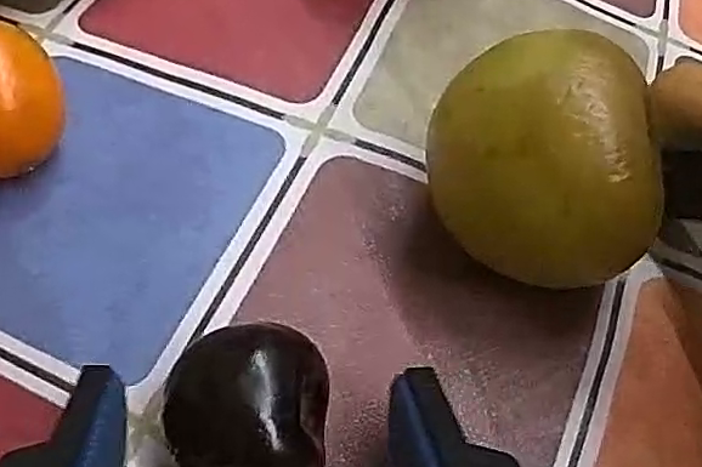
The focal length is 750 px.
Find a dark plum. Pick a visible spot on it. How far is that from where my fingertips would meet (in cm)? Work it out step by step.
Where the fingertips would meet: pixel (255, 392), depth ≈ 13.1 cm
Dark plum: pixel (244, 422), depth ≈ 10.8 cm
Ahead = object depth - fingertip depth = 10.8 - 13.1 = -2.3 cm
Right of the fingertips ≈ -0.2 cm
Down from the fingertips ≈ -0.1 cm
Straight-line distance = √(ahead² + right² + down²) = √((-2.3)² + (-0.2)² + (-0.1)²) = 2.3 cm
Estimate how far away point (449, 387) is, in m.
0.134
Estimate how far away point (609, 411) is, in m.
0.130
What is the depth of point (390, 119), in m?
0.169
